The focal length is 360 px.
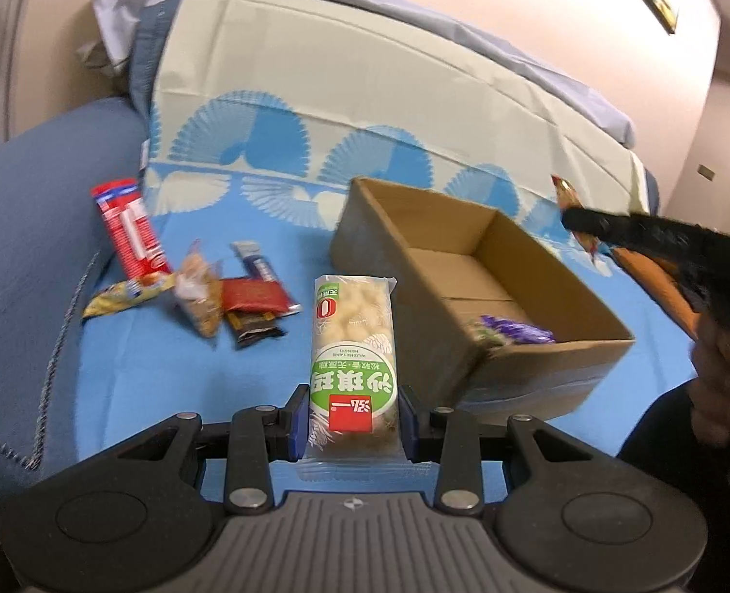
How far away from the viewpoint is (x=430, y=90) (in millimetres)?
698

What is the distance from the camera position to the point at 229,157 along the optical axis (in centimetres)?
61.5

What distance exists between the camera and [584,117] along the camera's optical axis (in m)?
0.890

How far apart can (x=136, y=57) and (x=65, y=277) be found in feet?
1.591

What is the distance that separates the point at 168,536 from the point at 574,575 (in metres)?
0.066

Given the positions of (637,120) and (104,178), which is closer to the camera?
(104,178)

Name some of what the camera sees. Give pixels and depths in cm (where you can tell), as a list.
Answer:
- red stick pack [131,230]: 33.4 cm
- red packet [255,296]: 37.9 cm
- yellow wrapper [124,296]: 31.3 cm
- purple-wrapped snack [516,329]
- dark bar [255,325]: 35.6 cm
- blue patterned sofa cover [289,371]: 34.3 cm

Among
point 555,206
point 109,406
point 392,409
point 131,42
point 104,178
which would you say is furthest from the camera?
point 555,206

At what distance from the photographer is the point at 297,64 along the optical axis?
58.0 centimetres

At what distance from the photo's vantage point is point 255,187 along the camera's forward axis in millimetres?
648

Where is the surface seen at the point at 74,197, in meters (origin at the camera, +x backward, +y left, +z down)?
(-0.255, 0.281, -0.099)

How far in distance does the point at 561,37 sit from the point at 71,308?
1376mm

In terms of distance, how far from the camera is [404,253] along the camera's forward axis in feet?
1.098

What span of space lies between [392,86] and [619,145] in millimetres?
959

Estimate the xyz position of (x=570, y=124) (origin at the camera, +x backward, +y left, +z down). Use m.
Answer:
(-0.872, -0.627, -0.525)

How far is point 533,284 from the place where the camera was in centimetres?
51.6

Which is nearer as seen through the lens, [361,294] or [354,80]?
[361,294]

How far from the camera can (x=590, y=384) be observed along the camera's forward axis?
14.41 inches
